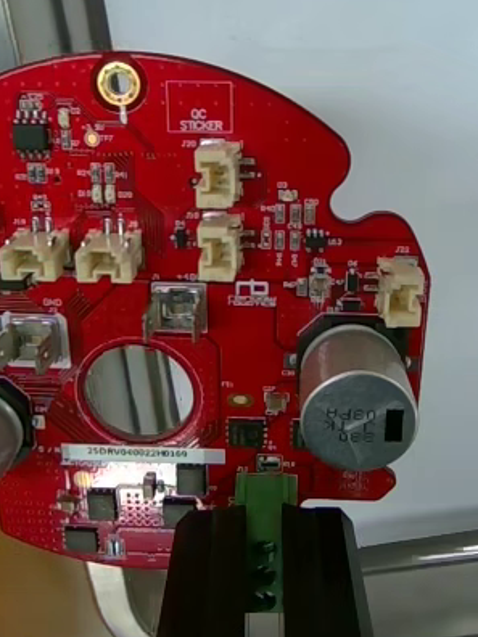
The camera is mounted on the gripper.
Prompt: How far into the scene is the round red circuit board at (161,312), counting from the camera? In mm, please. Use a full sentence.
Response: The round red circuit board at (161,312) lies at roughly 108 mm from the camera.

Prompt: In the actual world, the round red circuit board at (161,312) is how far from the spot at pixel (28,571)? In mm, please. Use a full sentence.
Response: The distance from the round red circuit board at (161,312) to the spot at pixel (28,571) is 154 mm.

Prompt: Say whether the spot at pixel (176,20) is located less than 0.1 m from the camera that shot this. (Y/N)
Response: N

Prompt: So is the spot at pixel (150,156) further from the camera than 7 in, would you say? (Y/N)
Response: N

